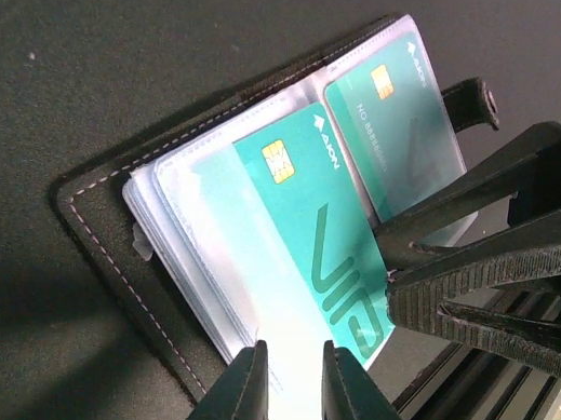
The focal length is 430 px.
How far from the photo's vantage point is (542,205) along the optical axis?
0.15 meters

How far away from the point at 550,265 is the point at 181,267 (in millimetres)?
95

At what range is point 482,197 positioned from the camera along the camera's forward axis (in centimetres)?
14.1

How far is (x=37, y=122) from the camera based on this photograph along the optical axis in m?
0.10

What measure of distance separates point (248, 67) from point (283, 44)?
0.02 meters

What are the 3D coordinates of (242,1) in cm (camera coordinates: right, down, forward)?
(-1.2, -6.5, 13.3)

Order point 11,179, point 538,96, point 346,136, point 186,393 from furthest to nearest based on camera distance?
point 538,96, point 346,136, point 186,393, point 11,179

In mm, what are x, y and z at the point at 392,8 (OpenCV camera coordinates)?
(48, -86, 182)

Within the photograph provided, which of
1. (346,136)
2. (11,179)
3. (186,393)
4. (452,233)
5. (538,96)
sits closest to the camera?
(11,179)

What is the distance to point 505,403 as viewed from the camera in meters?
0.23

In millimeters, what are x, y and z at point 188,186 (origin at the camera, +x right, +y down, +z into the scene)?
(-22, -6, 104)

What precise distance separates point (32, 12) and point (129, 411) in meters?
0.10

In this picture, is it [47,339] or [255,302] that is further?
[255,302]

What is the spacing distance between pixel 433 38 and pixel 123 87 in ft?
0.51

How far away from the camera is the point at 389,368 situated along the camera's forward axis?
0.17 metres

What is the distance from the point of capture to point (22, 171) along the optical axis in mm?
94

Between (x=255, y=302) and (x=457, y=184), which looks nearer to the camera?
(x=255, y=302)

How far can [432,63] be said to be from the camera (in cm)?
20.0

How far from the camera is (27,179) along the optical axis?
9.5cm

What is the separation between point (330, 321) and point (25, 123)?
9.7 centimetres

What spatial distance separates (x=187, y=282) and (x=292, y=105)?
0.202 feet

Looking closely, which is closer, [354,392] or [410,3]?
[354,392]

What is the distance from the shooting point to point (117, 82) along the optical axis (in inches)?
4.25
